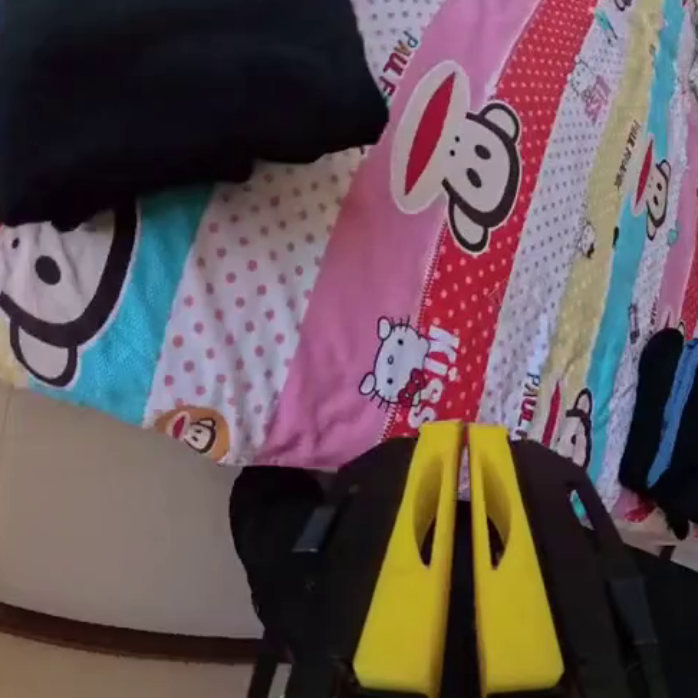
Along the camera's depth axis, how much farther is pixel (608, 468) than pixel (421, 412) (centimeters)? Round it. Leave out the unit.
16
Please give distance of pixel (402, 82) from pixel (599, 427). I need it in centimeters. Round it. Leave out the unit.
53
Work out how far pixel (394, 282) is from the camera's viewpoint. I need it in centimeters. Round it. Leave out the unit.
37
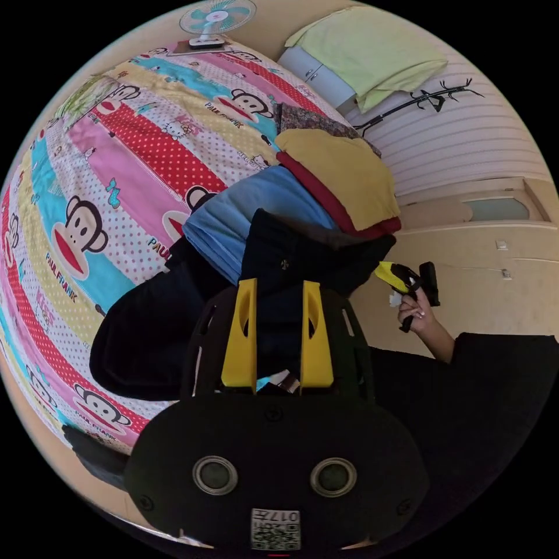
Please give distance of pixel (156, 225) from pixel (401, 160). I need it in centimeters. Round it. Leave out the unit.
238
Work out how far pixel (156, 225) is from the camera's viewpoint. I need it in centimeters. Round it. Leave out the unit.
27
